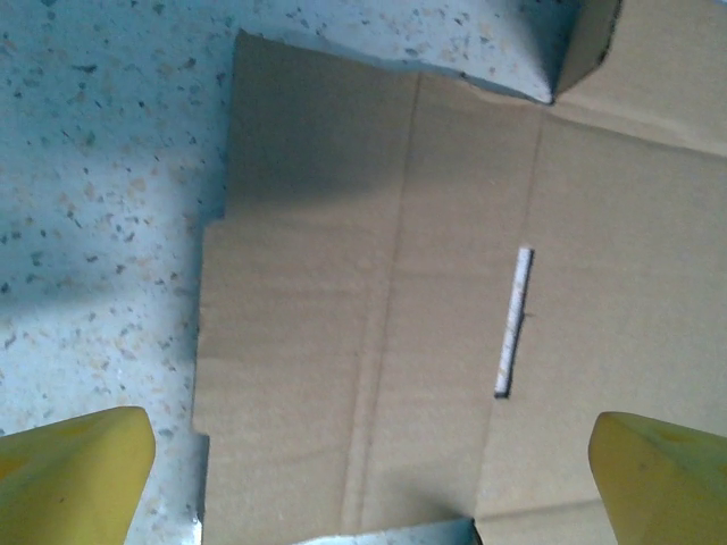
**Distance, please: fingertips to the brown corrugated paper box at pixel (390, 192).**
Roughly 7.7 centimeters.

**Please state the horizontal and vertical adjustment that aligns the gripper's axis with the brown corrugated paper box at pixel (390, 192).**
0.6 centimeters to the right, 3.1 centimeters up.

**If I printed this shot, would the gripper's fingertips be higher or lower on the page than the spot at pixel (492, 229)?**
Lower.

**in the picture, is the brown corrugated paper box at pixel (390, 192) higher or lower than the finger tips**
Higher.

